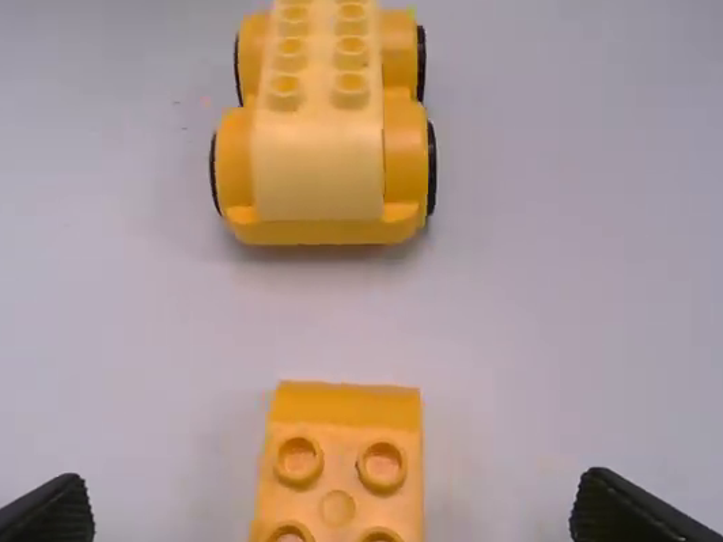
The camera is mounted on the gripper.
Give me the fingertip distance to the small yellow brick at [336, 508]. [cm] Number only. 0.4
